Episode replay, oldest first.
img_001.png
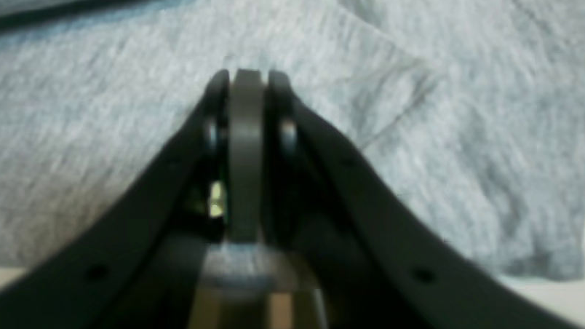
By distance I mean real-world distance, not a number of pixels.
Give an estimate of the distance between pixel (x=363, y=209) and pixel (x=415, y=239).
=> 1.0 cm
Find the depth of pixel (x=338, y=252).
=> 7.6 cm
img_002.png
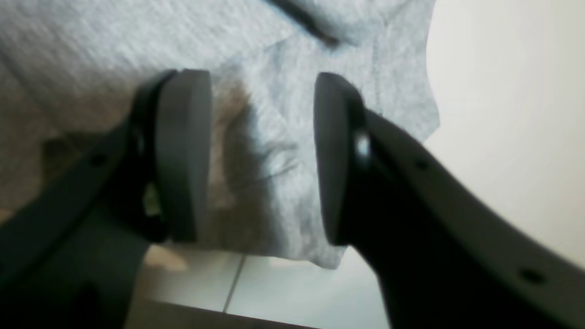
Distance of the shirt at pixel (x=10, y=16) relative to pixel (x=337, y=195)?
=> 11.4 cm
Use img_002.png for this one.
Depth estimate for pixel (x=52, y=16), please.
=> 11.8 cm
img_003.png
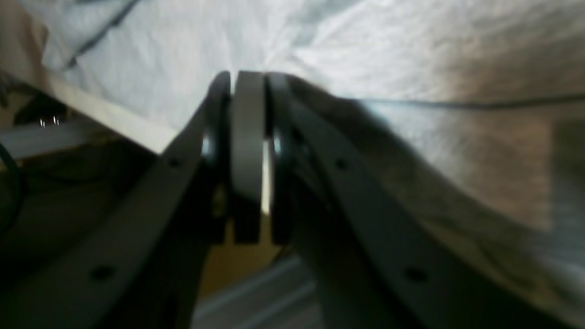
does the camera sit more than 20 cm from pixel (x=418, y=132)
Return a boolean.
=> false
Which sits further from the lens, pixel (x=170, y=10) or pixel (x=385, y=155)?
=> pixel (x=170, y=10)
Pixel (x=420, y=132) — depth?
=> 13.1 cm
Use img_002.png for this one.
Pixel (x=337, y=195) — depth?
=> 9.2 cm
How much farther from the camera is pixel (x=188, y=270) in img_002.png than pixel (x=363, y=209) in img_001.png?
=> 10.6 cm
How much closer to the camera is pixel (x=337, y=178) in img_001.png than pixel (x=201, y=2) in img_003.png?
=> 12.1 cm
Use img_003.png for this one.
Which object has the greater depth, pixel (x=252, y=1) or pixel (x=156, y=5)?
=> pixel (x=156, y=5)
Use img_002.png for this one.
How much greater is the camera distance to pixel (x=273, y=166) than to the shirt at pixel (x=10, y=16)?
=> 4.5 cm
